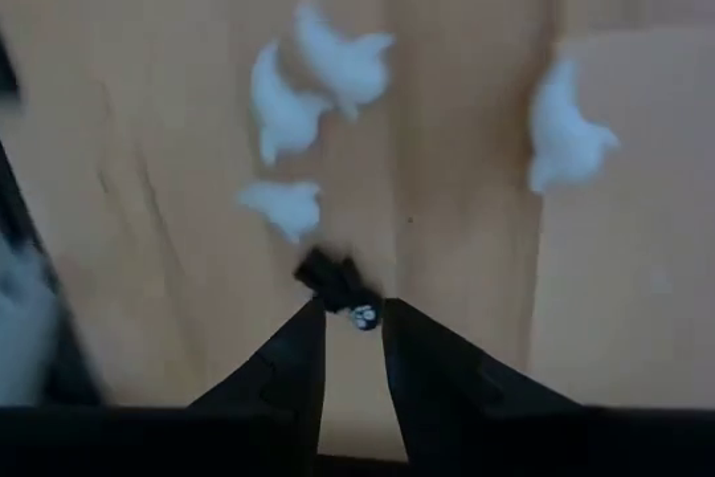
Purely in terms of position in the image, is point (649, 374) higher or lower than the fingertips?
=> In the image, point (649, 374) appears lower than the fingertips.
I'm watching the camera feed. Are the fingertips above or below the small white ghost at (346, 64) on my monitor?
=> The fingertips appear below the small white ghost at (346, 64) in the image.
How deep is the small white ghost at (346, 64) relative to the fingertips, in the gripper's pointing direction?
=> The small white ghost at (346, 64): 34 millimetres.
